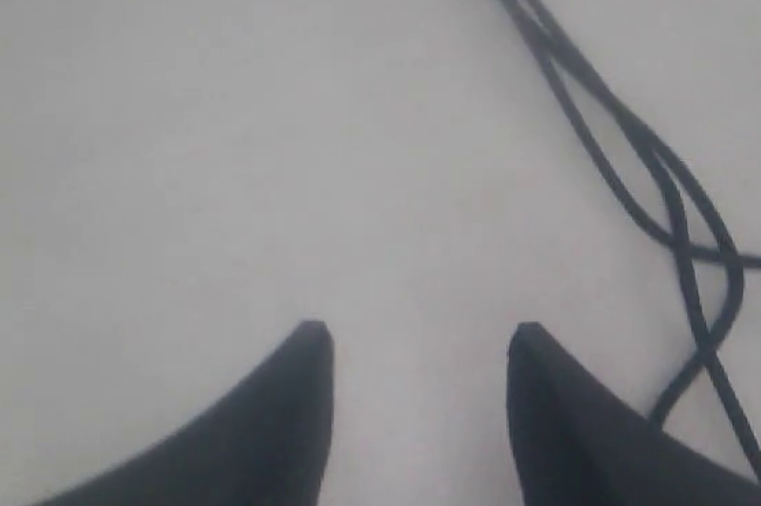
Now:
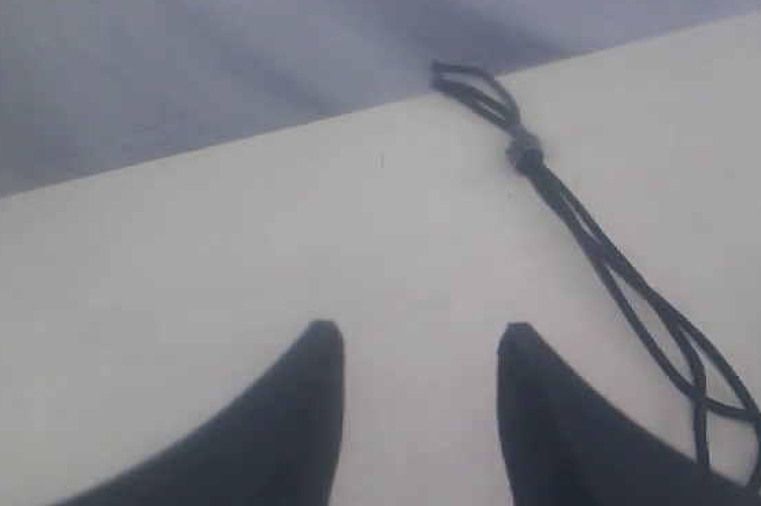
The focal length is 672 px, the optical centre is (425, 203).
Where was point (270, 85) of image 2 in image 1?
out of view
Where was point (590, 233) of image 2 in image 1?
[535, 19]
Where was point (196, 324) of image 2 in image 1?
[61, 183]
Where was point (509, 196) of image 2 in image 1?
out of view
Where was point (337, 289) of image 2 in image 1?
[225, 123]
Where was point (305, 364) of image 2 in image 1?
on the gripper
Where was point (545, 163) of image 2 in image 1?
out of view
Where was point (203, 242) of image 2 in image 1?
[56, 74]
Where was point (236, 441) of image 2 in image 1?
on the gripper
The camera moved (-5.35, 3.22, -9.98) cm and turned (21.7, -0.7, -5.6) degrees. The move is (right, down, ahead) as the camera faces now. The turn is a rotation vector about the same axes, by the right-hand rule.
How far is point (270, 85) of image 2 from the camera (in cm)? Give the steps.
In image 1: out of view, so can't triangulate
Estimated depth: about 90.5 cm
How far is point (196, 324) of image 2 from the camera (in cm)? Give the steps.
In image 1: (61, 183)
Lens distortion: small
Without the rotation = (61, 183) rotated by (-21.7, 0.7, 5.6) degrees = (44, 408)
Disparity in x = 44 - 196 = -152 px
Pixels from centre = 44 - 425 = -381 px
Depth = (focal length * move right - pixels from centre * move ahead) / disparity = (672 * (-5.35) - (-381) * (-9.98)) / (-152) = (-3595.2 - 3802.38) / (-152) = -7397.58 / (-152) = 48.7 cm
